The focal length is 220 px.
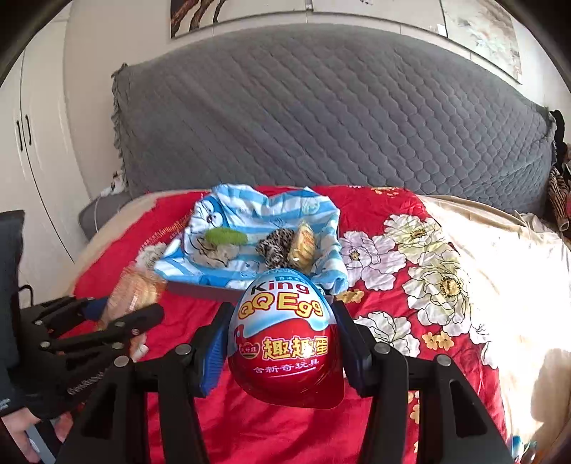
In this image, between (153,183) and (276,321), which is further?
(153,183)

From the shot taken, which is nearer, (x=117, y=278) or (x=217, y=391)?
(x=217, y=391)

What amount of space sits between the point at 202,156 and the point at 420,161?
2.400 ft

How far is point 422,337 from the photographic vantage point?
233mm

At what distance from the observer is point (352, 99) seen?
0.517 metres

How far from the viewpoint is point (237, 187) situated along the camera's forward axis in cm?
46.0

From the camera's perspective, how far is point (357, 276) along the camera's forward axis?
0.339 metres

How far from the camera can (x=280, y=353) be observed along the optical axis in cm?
7.3

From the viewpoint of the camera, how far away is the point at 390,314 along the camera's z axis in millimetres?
269

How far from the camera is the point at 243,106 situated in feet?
1.868

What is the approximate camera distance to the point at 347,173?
641 mm

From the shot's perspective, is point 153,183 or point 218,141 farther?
point 153,183

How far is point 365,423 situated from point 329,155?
0.661 m

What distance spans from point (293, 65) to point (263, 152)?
30.6 cm

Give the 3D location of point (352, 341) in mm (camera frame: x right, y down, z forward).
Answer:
(27, 36, 77)

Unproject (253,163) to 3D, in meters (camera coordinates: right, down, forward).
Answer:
(-0.096, -0.276, 0.665)

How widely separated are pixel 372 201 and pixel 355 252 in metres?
0.192

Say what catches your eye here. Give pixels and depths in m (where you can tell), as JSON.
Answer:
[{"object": "dark sleeve", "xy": [11, 392]}, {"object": "toy egg", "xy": [285, 335], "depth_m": 0.075}]
